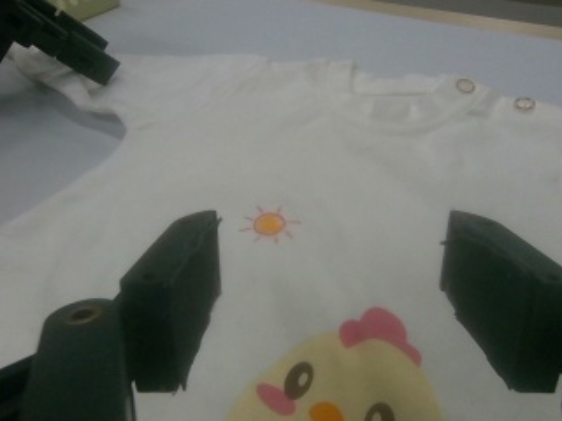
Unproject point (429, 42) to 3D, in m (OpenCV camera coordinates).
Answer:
(0.134, -0.152, 0.338)

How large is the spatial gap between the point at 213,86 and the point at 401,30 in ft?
0.634

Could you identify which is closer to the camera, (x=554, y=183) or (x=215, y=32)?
(x=554, y=183)

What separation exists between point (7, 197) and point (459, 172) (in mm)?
260

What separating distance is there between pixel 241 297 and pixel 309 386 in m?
0.048

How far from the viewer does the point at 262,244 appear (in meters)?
0.184

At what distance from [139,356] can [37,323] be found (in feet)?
0.409

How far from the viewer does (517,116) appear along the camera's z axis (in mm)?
231

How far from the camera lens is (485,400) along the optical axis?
12.6cm

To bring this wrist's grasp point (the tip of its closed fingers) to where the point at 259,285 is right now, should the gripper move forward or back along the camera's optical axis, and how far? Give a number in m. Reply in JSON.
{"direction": "forward", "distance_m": 0.056}

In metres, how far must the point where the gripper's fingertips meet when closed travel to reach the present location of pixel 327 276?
0.061

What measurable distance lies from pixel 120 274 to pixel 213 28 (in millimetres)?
306

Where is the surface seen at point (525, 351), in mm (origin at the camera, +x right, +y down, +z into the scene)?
(45, 26, 68)

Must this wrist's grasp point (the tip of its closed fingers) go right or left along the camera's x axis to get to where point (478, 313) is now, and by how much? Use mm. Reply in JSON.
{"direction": "right", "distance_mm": 29}

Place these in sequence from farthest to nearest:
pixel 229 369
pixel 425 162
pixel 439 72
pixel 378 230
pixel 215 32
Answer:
1. pixel 215 32
2. pixel 439 72
3. pixel 425 162
4. pixel 378 230
5. pixel 229 369

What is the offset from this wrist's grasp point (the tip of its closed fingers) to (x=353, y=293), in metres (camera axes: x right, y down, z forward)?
(0.017, 0.029, 0.048)

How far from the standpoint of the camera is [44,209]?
21.4cm

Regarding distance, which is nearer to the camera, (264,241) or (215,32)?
(264,241)

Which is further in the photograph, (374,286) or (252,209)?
(252,209)

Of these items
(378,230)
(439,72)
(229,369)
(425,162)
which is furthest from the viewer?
(439,72)

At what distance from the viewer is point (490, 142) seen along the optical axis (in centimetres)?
22.0

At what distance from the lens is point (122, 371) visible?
0.052 meters

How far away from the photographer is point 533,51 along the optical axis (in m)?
0.313

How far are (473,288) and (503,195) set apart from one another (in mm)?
131

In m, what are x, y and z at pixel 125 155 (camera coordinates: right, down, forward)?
(-0.097, -0.035, 0.243)

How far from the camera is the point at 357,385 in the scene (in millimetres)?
133

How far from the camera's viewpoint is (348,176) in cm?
21.3
